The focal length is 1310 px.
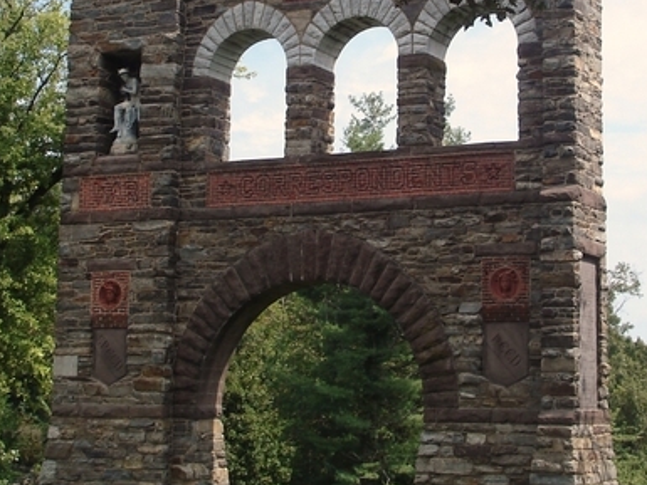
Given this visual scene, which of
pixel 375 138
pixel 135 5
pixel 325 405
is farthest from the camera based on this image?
pixel 375 138

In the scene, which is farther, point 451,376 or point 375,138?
point 375,138

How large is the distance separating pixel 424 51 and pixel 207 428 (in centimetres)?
602

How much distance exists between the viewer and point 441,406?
16.6m

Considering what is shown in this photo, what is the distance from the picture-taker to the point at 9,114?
78.6 ft

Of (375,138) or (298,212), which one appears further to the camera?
(375,138)

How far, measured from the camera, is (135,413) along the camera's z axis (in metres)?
18.5

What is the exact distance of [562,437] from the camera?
1570 centimetres

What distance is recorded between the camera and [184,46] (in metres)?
18.9

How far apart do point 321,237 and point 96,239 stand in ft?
11.9

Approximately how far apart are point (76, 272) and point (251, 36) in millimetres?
4271

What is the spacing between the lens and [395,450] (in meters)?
32.1

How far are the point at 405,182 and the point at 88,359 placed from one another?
544 centimetres

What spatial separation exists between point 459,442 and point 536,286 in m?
2.16

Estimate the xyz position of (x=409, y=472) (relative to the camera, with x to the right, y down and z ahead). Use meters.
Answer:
(2.09, 5.57, 32.24)

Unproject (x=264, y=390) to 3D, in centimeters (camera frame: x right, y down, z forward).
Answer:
(-138, 347, 3130)

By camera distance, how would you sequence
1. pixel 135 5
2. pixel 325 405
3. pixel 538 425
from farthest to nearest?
1. pixel 325 405
2. pixel 135 5
3. pixel 538 425

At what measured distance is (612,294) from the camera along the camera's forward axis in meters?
42.2

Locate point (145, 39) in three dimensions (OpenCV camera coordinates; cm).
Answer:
(-261, -297, 1904)

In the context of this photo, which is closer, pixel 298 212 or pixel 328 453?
pixel 298 212

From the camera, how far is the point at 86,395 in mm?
18968

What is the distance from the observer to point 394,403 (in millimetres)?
32207

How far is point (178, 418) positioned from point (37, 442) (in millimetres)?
18901
